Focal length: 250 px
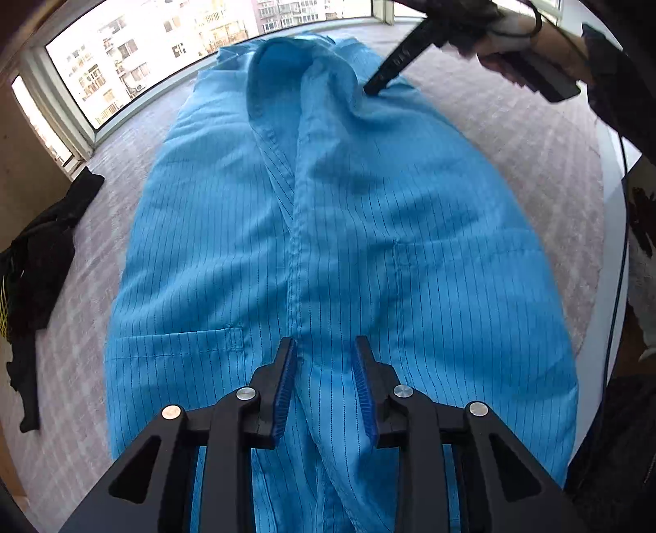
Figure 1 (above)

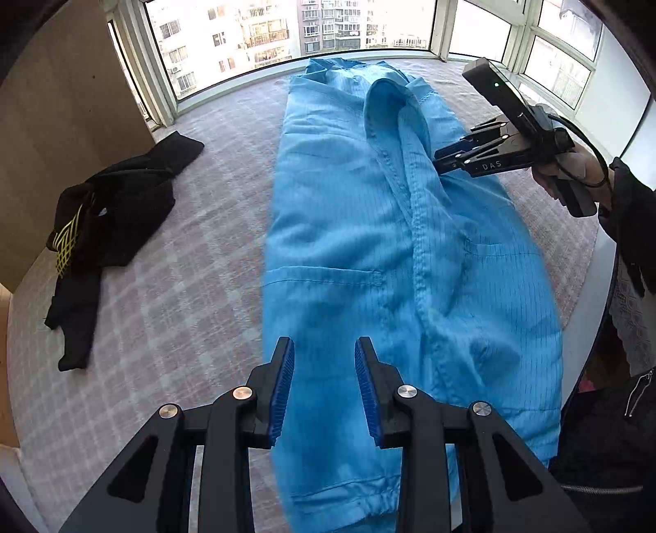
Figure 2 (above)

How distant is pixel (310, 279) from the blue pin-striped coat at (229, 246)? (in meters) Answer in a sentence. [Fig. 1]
The vector from the blue pin-striped coat at (229, 246) to pixel (310, 279) has a length of 0.063 m.
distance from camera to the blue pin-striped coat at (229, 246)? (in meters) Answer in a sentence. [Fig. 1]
The blue pin-striped coat at (229, 246) appears at a camera distance of 0.153 m.
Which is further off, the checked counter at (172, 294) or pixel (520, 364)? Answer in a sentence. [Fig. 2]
Looking at the checked counter at (172, 294) and pixel (520, 364), the one further back is the checked counter at (172, 294).
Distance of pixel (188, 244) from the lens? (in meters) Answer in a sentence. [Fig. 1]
The photo places pixel (188, 244) at a depth of 0.154 m.
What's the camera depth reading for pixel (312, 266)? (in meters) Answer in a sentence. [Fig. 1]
The photo places pixel (312, 266) at a depth of 0.131 m.
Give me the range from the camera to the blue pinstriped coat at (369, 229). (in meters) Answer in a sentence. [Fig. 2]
The z-distance from the camera to the blue pinstriped coat at (369, 229) is 0.202 m.
